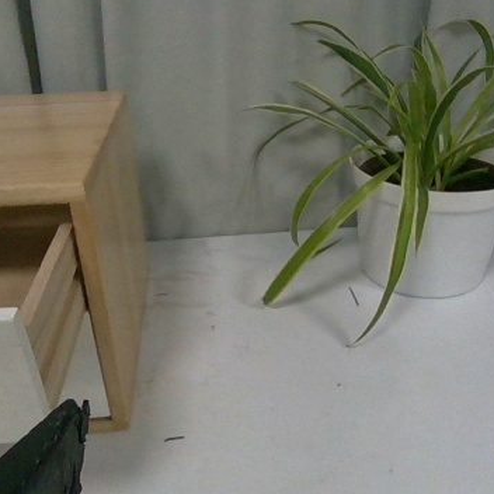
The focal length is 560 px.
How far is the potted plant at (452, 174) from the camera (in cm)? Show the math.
Physical size ≈ 29.9 cm
Edge pixels: (451, 23), (453, 293)
Size in the image = √((453 - 451)² + (293 - 23)²) = 270 px
Depth = focal length · physical size / size in the image = 560 · 29.9 / 270 = 62.0 cm
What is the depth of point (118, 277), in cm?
44.2
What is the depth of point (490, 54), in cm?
60.3
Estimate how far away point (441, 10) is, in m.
0.601
